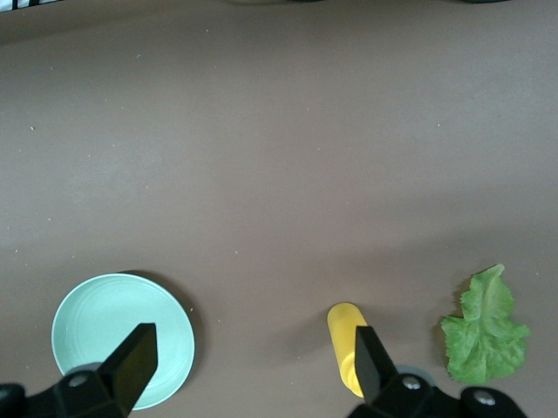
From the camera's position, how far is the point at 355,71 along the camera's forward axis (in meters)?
0.436

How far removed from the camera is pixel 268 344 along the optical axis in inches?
18.90

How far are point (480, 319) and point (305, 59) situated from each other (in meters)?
0.420

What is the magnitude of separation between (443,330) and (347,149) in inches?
10.98

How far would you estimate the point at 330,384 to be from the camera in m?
0.484

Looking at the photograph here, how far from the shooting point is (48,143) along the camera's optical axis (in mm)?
460

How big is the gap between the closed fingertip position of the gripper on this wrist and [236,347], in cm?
35.1

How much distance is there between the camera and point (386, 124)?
17.39 inches

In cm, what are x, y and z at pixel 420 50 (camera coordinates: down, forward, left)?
(-20.6, 43.0, -17.9)

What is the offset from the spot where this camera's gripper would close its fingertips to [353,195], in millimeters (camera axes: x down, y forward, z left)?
(-80, 289, -108)

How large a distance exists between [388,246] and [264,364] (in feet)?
0.798

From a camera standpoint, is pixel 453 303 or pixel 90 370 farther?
pixel 453 303

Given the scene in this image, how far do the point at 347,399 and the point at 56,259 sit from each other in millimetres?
464

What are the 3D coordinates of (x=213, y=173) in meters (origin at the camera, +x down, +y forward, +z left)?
(-0.050, 0.456, 0.092)

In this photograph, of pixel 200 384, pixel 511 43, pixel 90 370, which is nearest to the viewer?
pixel 90 370

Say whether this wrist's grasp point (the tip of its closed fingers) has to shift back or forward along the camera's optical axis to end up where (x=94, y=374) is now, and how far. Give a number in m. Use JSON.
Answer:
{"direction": "back", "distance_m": 0.056}

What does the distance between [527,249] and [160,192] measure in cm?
50.5

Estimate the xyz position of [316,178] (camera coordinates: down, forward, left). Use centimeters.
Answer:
(-4.2, 45.2, -4.8)

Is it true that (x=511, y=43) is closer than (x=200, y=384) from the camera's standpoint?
Yes

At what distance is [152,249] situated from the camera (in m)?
0.471

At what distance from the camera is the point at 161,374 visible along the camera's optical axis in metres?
0.481

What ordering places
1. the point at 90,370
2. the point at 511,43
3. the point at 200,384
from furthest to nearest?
the point at 200,384
the point at 511,43
the point at 90,370

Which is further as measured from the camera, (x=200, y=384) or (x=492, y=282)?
(x=200, y=384)

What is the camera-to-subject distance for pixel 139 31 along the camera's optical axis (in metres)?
0.440

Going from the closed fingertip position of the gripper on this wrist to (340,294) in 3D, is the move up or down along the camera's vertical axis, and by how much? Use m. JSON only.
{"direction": "down", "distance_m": 0.058}

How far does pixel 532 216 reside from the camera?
0.448 m

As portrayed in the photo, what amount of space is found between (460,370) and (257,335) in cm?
28.8
